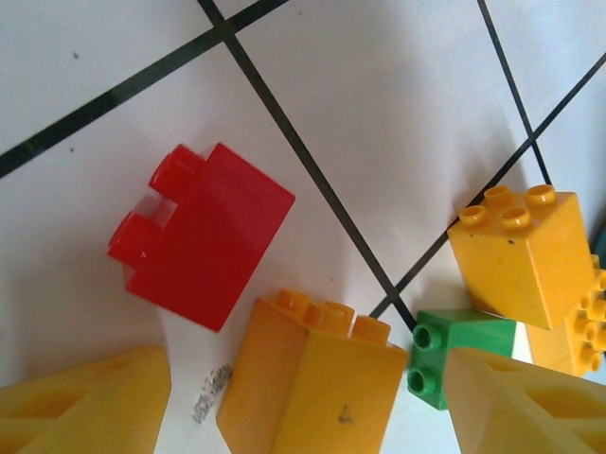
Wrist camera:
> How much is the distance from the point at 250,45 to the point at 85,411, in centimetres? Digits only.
9.3
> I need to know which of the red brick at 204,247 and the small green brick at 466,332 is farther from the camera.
small green brick
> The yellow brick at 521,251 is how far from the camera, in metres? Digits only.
0.121
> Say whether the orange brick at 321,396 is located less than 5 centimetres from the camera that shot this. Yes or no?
No
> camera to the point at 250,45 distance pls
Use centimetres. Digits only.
10.2
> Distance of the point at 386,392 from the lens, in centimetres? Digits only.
9.5
